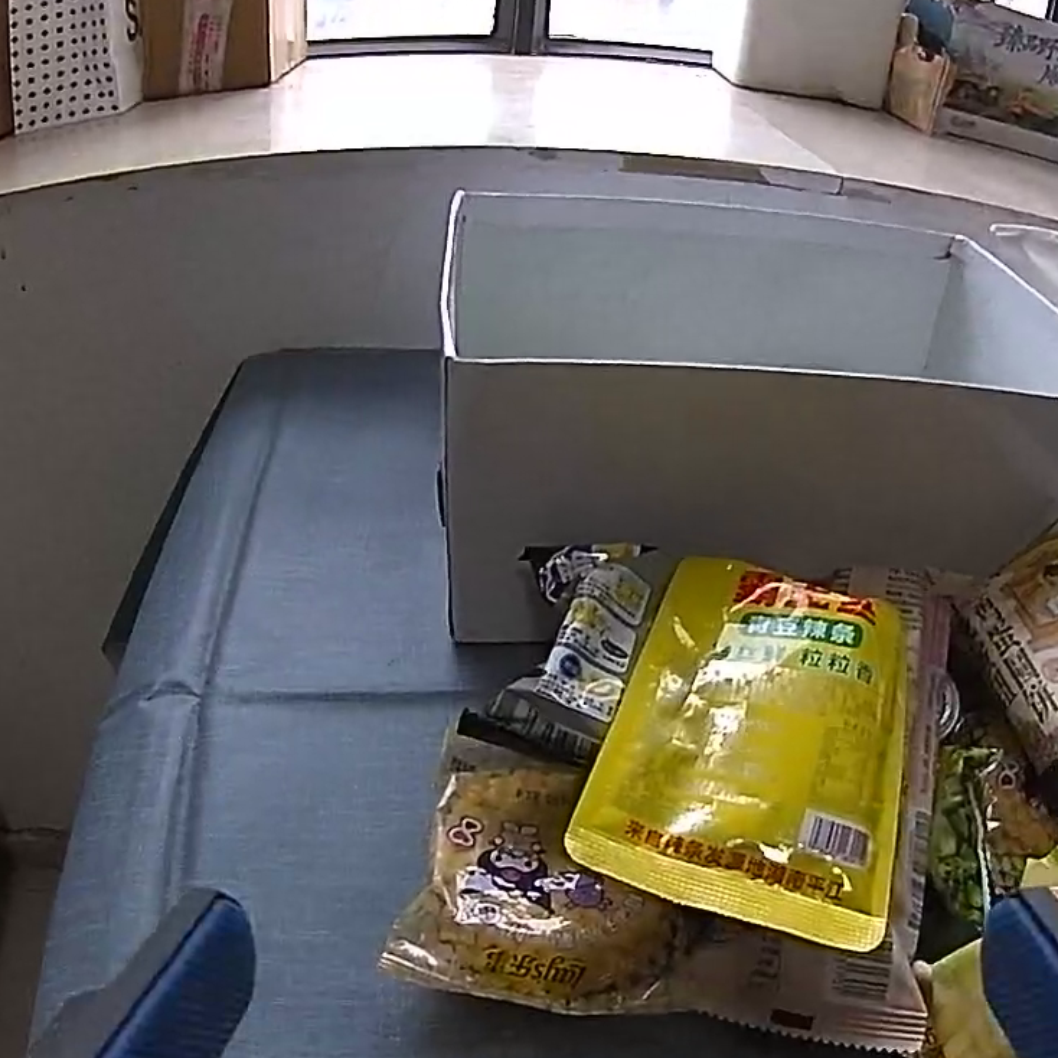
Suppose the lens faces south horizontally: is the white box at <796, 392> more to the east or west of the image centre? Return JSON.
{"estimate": "west"}
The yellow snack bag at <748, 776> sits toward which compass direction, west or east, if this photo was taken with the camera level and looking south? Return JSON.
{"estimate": "west"}
